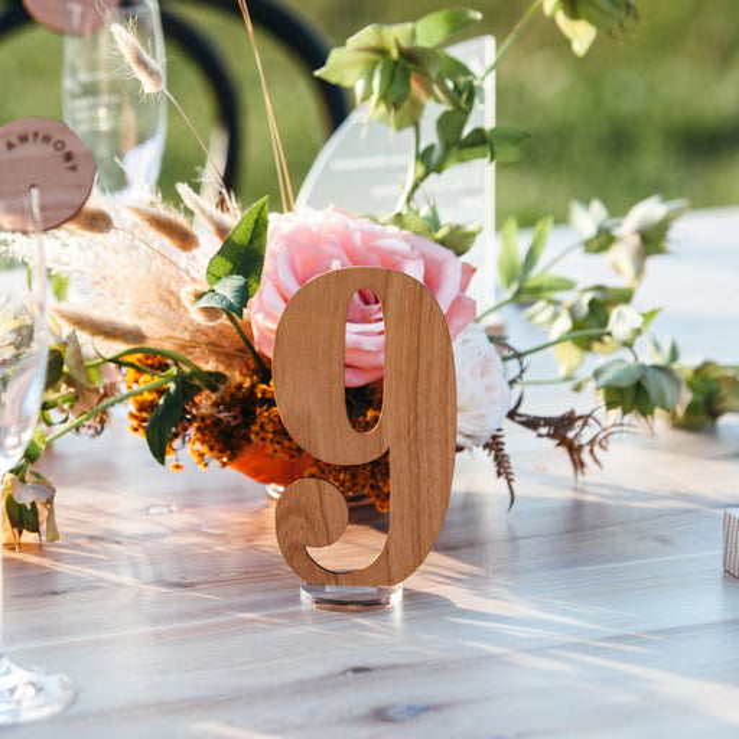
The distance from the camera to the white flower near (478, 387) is 94.6 centimeters.
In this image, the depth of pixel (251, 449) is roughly 95.1 centimeters.
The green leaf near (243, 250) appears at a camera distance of 87.7 centimeters.
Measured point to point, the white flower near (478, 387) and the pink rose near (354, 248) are 10.5 centimeters apart.
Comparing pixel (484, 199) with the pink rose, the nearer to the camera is the pink rose.
